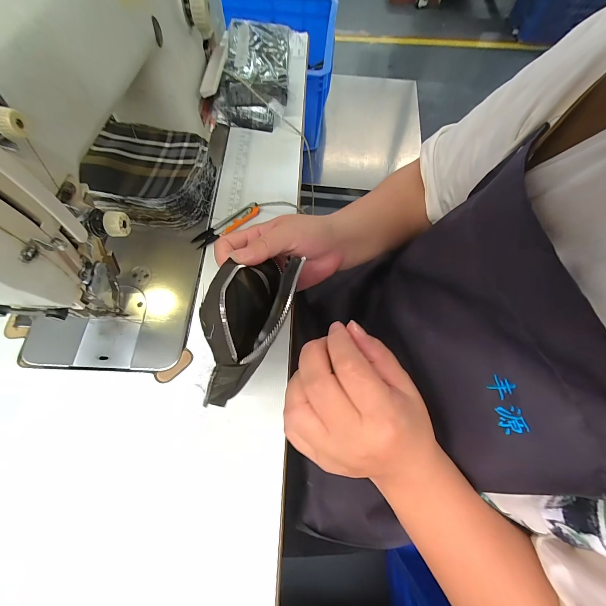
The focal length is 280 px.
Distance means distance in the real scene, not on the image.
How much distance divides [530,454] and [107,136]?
1.800 feet

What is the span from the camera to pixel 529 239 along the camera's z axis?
0.530 ft

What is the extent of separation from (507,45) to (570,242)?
2385 mm

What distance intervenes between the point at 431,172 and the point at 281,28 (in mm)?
349

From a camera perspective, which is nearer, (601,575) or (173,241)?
(601,575)

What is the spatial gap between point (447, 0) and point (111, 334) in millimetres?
2784

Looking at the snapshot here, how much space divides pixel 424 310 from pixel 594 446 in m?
0.13

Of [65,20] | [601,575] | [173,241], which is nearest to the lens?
[601,575]

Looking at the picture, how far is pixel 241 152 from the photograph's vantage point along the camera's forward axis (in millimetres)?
437

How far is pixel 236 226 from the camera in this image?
379 millimetres

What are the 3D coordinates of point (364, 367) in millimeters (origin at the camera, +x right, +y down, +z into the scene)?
(37, 39, 169)

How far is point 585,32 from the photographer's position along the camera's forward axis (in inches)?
7.46

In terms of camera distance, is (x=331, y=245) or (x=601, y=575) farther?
(x=331, y=245)

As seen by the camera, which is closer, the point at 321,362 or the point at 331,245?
the point at 321,362

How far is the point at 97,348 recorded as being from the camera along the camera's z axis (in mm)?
317

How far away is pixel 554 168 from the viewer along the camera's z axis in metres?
0.18

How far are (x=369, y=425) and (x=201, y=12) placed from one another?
48.2 cm

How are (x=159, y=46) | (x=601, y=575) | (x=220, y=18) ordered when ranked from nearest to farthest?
(x=601, y=575), (x=159, y=46), (x=220, y=18)

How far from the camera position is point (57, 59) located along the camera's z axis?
20.0 centimetres

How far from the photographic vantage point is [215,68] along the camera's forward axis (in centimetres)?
39.2

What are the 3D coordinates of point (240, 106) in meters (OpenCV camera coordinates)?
(-0.097, -0.304, 0.430)

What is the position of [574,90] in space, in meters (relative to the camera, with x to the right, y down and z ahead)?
(0.176, -0.138, 0.181)

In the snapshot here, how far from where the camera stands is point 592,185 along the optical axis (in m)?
0.17
